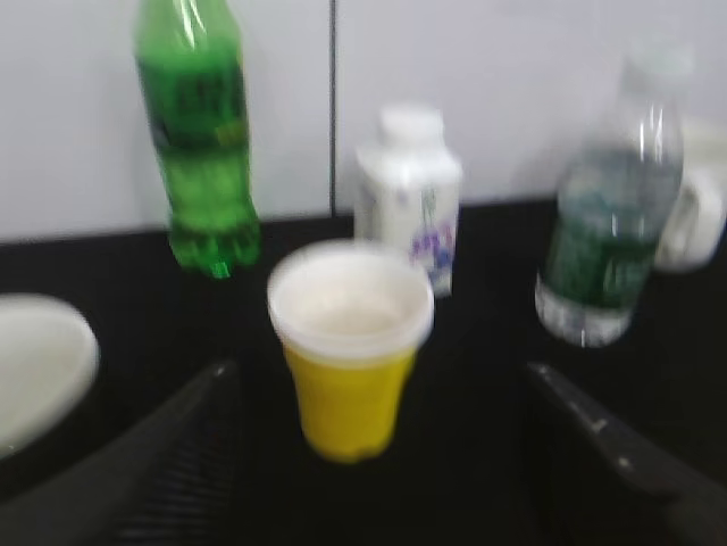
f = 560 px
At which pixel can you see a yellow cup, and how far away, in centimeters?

(x=351, y=364), 22.2 centimeters

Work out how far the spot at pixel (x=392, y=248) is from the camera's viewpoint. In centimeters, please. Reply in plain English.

Around 34.3 centimeters.

